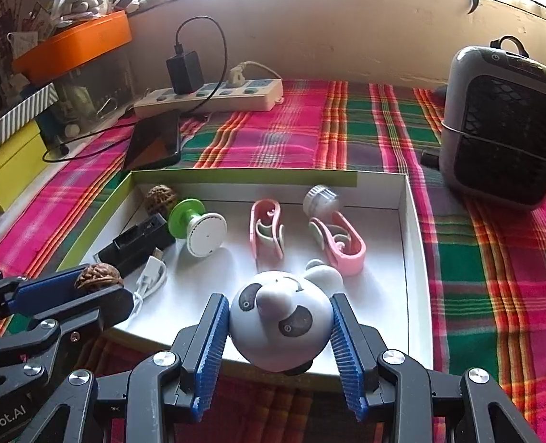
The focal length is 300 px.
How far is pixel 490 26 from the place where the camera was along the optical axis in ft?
1.036

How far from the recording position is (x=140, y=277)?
19.5 centimetres

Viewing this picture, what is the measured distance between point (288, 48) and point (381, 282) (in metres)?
0.467

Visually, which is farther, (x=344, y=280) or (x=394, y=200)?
(x=394, y=200)

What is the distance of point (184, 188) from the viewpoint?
0.827 ft

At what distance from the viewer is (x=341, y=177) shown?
212 millimetres

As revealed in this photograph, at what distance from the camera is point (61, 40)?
34.0 cm

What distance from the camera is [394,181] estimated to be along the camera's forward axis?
0.204m

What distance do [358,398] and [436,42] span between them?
1.779ft

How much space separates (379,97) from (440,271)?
321mm

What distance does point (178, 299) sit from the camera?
18.8cm

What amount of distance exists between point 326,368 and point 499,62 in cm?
23.7

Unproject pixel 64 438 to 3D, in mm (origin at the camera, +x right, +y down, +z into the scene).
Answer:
(-48, 49, 40)

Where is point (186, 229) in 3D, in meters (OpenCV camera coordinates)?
(-0.063, 0.005, 0.208)

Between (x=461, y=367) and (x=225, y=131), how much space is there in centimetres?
34.1

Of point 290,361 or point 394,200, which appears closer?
point 290,361

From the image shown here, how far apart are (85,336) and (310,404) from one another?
114 mm

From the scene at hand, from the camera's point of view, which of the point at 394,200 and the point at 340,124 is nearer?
the point at 394,200

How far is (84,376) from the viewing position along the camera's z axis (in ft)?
0.206

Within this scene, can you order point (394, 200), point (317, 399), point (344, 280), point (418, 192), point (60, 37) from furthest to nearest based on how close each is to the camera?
point (60, 37) > point (418, 192) > point (394, 200) > point (344, 280) > point (317, 399)

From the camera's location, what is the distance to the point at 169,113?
0.412 metres

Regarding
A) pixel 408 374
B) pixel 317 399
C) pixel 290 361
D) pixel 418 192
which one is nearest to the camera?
pixel 408 374

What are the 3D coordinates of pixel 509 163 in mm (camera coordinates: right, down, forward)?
(189, -48, 176)
